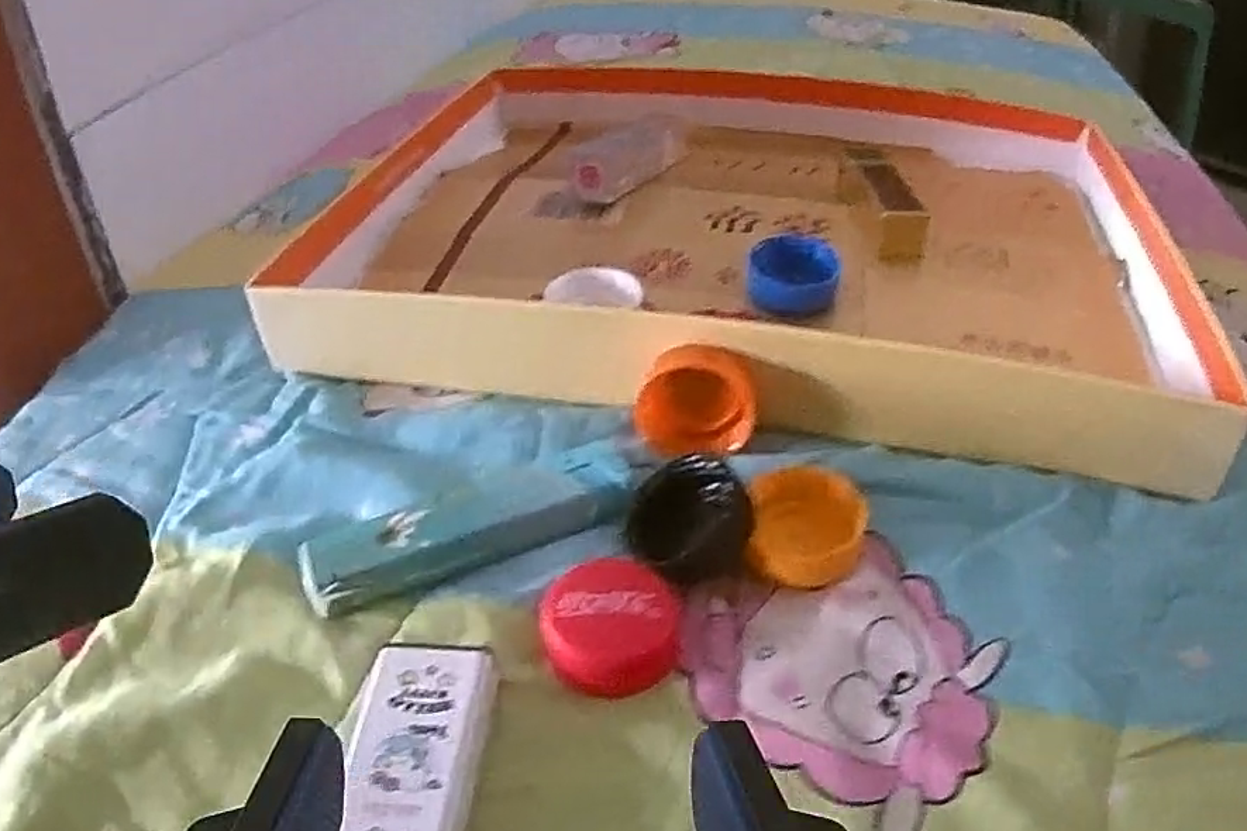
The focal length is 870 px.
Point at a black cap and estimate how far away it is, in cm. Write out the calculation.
Position in the image: (689, 519)
Edges: (625, 542), (751, 504)
Size in pixels = √((751 - 625)² + (542 - 504)²) = 132 px
Real size ≈ 3.0 cm
Distance from the camera = focal length × real size / size in pixels = 870 × 3.0 / 132 = 19.8 cm
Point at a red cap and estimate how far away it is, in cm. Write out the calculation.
Position in the image: (612, 628)
Edges: (536, 627), (681, 627)
Size in pixels = 681 - 536 = 145 px
Real size ≈ 3.0 cm
Distance from the camera = focal length × real size / size in pixels = 870 × 3.0 / 145 = 18.0 cm
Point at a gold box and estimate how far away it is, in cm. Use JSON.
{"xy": [889, 206], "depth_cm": 27.1}
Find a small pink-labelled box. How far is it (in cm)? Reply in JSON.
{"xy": [619, 159], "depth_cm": 31.3}
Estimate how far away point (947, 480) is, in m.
0.205
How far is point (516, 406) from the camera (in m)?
0.247
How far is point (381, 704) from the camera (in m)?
0.172
